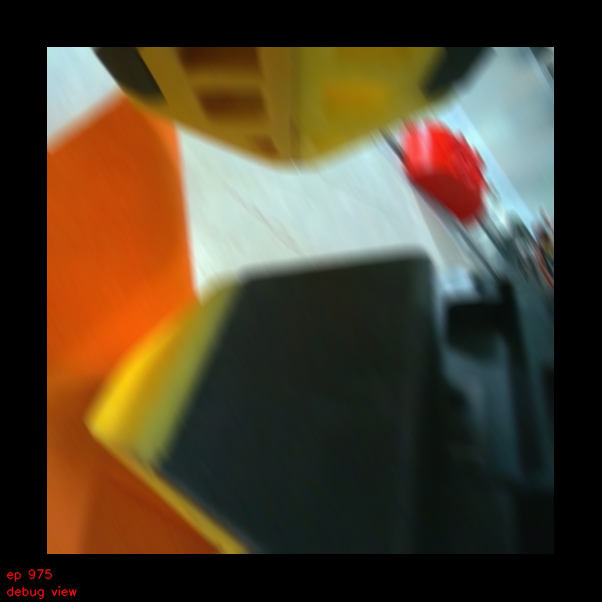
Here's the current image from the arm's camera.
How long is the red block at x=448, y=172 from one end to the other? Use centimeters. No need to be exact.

6 centimeters

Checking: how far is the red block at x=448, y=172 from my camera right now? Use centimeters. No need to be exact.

22 centimeters

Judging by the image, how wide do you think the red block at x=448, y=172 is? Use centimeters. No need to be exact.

4 centimeters

